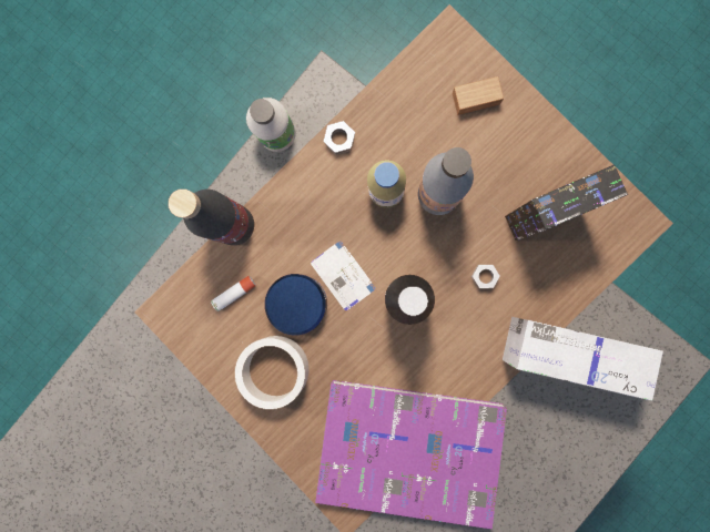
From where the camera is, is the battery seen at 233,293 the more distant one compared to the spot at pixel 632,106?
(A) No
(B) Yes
A
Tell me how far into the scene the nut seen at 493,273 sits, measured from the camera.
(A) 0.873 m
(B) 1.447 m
A
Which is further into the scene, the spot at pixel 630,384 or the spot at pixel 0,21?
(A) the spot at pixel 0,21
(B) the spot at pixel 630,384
A
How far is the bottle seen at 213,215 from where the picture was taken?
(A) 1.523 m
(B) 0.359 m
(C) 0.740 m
C
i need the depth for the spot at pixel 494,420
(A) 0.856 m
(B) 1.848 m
A
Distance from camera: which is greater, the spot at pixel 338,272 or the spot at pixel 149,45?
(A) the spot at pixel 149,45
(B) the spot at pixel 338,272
A
